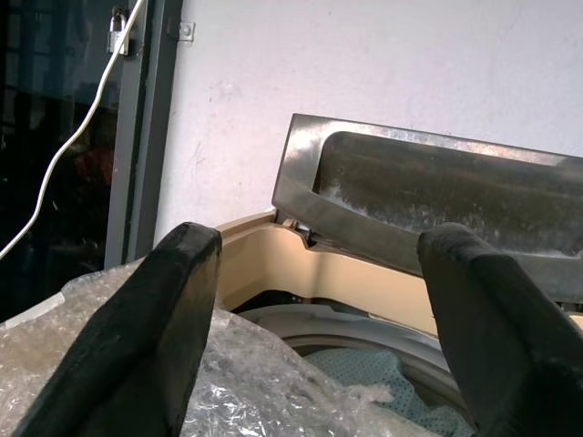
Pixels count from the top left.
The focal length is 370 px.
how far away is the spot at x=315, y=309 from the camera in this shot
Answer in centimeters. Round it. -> 52
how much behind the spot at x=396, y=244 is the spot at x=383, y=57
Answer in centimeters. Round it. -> 16
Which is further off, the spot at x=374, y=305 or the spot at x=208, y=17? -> spot at x=208, y=17
